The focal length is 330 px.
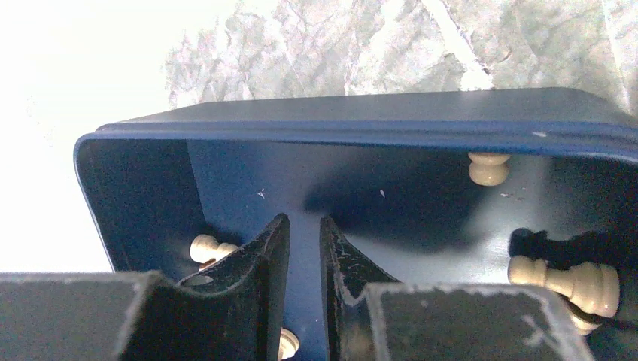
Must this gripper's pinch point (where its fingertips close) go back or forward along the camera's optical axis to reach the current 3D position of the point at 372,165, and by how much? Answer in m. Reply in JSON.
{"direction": "back", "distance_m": 0.021}

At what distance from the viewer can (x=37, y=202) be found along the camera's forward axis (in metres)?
0.270

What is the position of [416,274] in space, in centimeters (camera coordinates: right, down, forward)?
(4.2, 3.9, 13.8)

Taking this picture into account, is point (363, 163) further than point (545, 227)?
Yes

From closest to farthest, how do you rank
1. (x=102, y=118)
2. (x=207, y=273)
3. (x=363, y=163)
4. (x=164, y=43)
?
(x=207, y=273) < (x=363, y=163) < (x=164, y=43) < (x=102, y=118)

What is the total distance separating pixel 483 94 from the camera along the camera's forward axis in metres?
0.092

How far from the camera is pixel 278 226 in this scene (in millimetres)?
124

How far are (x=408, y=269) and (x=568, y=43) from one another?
9.5 centimetres

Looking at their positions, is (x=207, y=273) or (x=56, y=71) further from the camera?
(x=56, y=71)

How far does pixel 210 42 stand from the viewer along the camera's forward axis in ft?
0.479

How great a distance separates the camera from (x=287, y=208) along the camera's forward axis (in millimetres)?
159

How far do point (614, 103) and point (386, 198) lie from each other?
7.5cm

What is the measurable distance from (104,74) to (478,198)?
211 mm

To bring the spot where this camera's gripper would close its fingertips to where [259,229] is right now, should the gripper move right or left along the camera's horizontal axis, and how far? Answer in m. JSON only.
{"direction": "left", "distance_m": 0.026}

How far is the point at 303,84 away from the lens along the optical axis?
132 millimetres

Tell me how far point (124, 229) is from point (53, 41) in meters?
0.146

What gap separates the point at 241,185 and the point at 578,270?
14.0cm

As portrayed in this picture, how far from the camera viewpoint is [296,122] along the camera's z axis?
78 mm

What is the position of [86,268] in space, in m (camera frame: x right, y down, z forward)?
(-0.194, 0.072, 0.269)

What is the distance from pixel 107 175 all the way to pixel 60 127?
0.489 ft

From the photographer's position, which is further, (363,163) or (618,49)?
(363,163)

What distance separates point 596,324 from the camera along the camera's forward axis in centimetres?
9.7

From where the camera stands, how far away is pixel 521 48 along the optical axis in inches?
3.69

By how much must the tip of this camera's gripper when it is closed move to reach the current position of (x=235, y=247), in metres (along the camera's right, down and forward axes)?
(-0.041, 0.019, 0.035)

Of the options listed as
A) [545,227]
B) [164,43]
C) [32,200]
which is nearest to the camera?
[545,227]

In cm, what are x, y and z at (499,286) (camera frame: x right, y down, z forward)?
(2.0, 1.1, 3.5)

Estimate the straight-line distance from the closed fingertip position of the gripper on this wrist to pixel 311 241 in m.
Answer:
0.016
